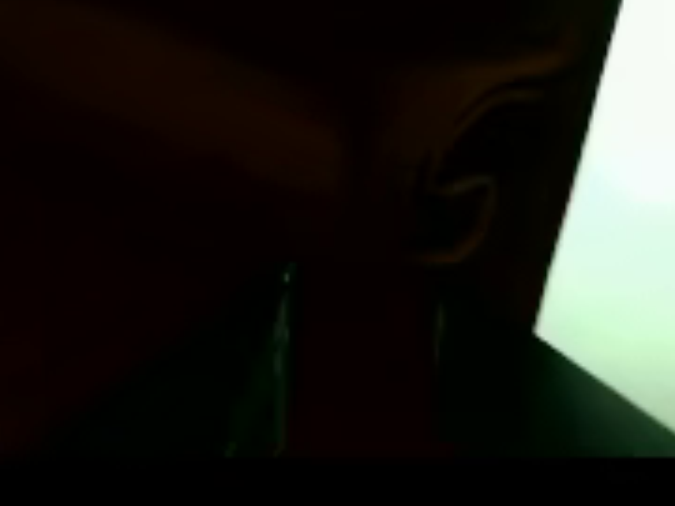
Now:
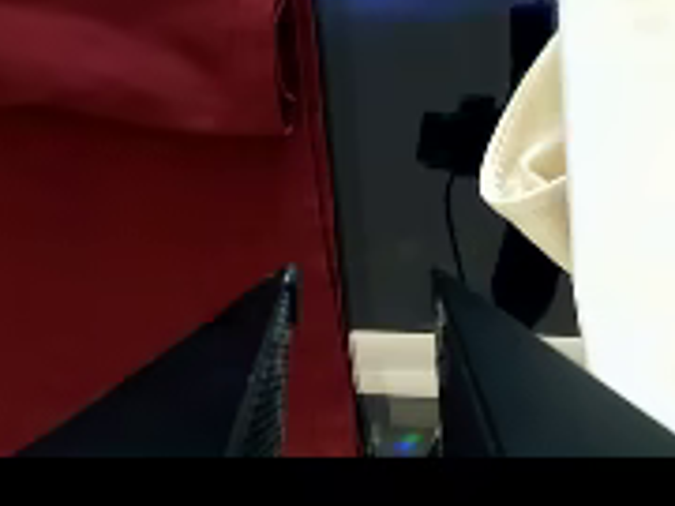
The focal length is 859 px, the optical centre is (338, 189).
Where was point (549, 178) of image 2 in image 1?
out of view
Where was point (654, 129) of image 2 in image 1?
out of view
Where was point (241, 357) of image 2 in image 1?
on the gripper
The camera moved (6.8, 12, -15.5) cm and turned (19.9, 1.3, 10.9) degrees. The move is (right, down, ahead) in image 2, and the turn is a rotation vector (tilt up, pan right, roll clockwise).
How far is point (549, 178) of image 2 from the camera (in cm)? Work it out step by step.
Same point in image 1: out of view, so can't triangulate
Estimated depth ≈ 34.0 cm
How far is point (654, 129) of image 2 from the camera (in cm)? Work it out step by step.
Same point in image 1: out of view, so can't triangulate
Estimated depth ≈ 28.0 cm
